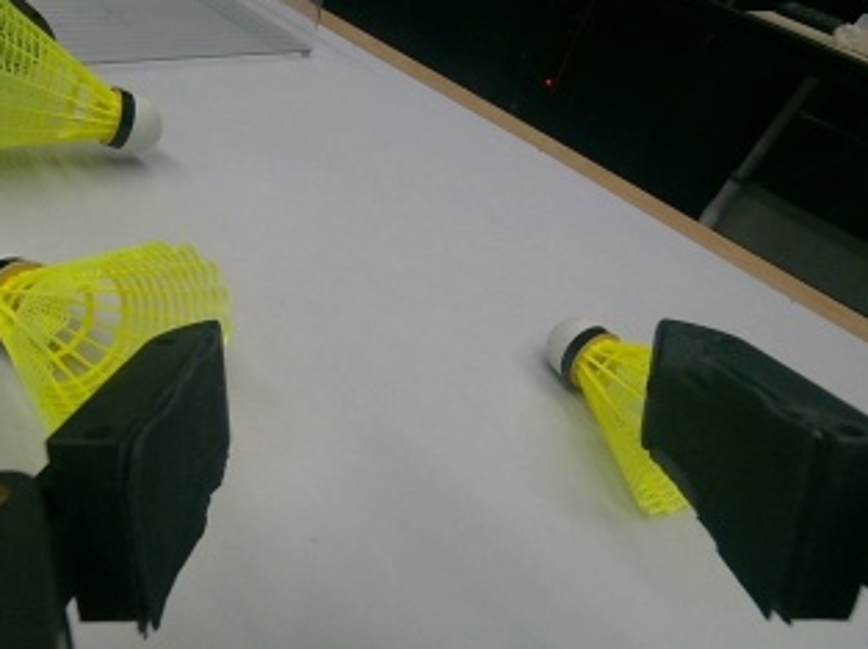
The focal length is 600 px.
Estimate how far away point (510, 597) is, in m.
0.175
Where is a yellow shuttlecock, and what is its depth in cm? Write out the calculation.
Location: (48, 324)
Edge pixels: (5, 350), (189, 248)
Span in pixels = √((189 − 5)² + (350 − 248)²) = 210 px
Physical span ≈ 5.8 cm
Depth = focal length × physical span ÷ span in pixels = 600 × 5.8 ÷ 210 = 16.6 cm
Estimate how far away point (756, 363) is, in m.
0.080
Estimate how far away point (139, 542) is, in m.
0.064
